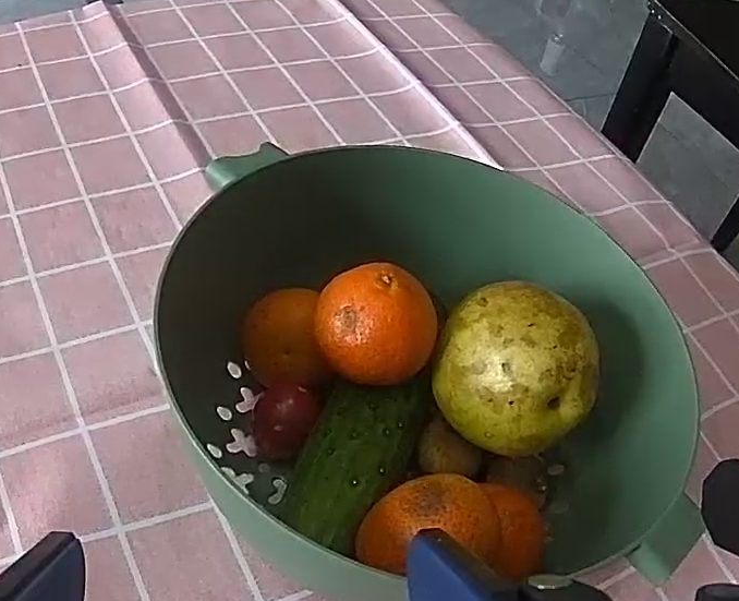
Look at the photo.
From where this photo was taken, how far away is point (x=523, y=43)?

Approximately 1.557 metres

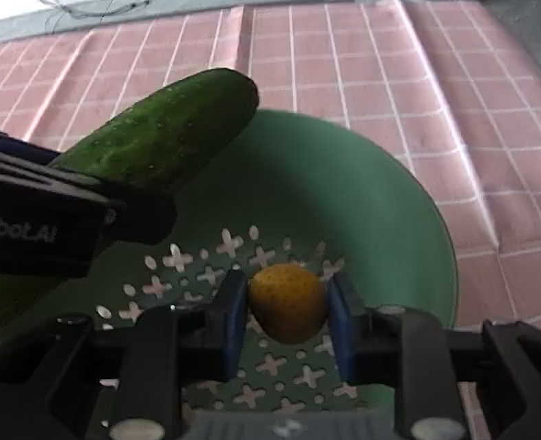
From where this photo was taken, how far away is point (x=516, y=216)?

Approximately 0.299 metres

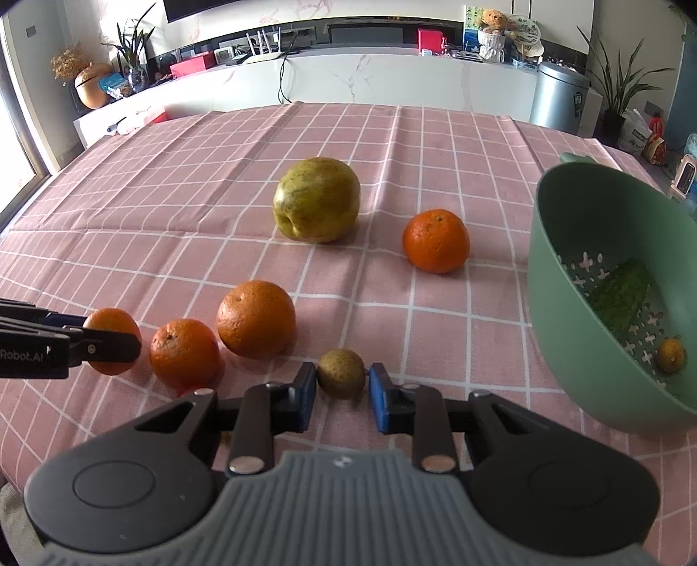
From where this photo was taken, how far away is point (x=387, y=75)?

Approximately 1.319 metres

